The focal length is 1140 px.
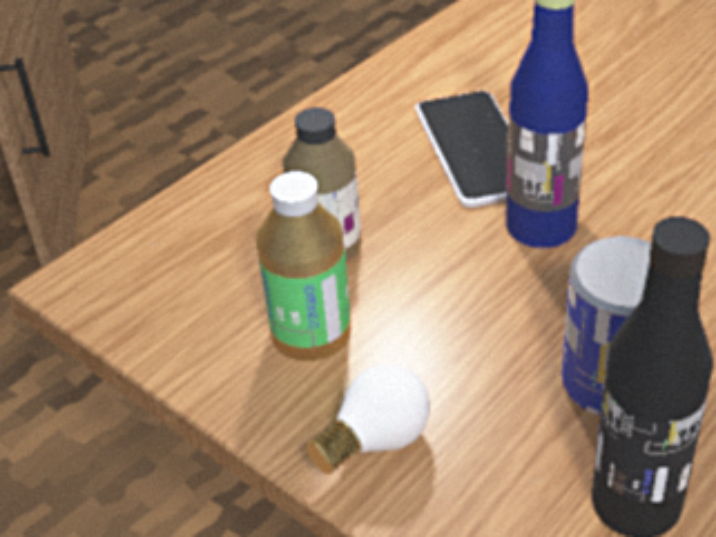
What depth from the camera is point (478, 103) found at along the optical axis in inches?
41.16

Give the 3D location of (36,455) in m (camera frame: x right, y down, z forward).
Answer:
(-0.416, 0.243, 1.568)

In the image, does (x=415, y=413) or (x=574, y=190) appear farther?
(x=574, y=190)

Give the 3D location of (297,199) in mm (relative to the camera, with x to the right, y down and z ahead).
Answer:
(-39, -45, 755)

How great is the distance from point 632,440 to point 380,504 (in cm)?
18.0

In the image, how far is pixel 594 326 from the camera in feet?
2.38

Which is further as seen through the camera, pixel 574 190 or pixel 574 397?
pixel 574 190

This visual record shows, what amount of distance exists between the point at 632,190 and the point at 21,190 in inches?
37.75

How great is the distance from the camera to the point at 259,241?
0.79 m

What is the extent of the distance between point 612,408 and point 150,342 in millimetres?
367

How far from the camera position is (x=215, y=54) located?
7.391ft

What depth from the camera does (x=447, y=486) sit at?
0.75 meters

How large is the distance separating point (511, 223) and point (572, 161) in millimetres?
83

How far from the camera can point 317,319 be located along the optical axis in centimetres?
81.1

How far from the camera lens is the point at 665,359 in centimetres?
60.6

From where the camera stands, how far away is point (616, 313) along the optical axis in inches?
27.82

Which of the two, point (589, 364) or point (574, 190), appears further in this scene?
point (574, 190)
